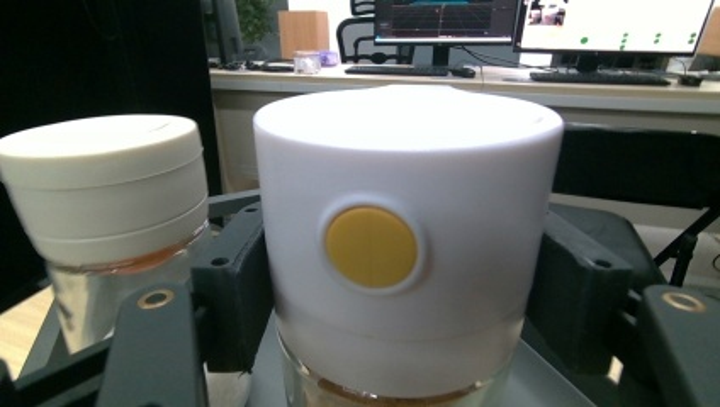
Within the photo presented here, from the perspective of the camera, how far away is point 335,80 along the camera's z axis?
1515 mm

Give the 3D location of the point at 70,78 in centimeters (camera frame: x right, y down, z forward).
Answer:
(-102.6, -44.3, 130.2)

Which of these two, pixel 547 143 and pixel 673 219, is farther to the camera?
pixel 673 219

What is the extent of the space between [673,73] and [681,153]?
0.93 meters

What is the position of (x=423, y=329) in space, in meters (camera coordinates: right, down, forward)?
(0.012, 0.024, 0.070)

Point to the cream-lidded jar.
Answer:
[106, 195]

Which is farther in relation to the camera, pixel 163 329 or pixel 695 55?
pixel 695 55

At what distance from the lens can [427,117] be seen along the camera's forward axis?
7.0 cm

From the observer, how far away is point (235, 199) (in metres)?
0.33

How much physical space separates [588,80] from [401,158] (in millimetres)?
1568

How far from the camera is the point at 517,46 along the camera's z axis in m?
1.52

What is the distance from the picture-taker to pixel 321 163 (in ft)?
0.20

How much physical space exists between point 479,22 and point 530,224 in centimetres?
176.5

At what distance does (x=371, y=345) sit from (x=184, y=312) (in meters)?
0.04

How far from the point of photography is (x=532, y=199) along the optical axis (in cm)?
6.7

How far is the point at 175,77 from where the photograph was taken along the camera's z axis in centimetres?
137.7

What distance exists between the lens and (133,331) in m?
0.06

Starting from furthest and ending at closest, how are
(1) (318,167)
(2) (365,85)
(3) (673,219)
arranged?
(2) (365,85), (3) (673,219), (1) (318,167)
